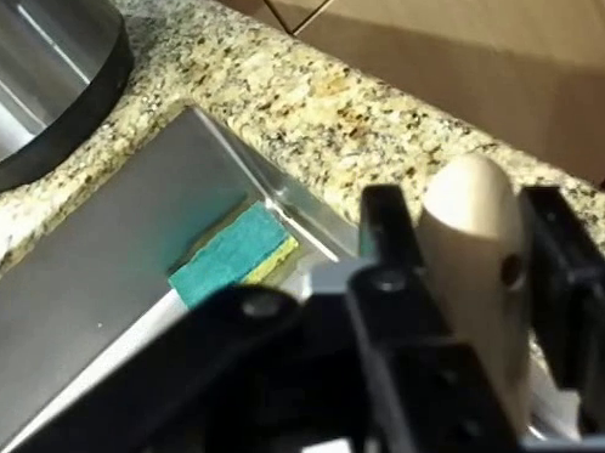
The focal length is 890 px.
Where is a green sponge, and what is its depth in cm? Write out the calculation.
Location: (237, 256)
Endpoints: (185, 305), (280, 220)
Apparent size = √((280 − 185)² + (305 − 220)²) = 127 px
True size ≈ 11.4 cm
Distance = focal length × true size / apparent size = 890 × 11.4 / 127 = 79.9 cm
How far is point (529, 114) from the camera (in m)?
1.319
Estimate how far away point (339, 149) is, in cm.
59.8
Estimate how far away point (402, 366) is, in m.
0.103
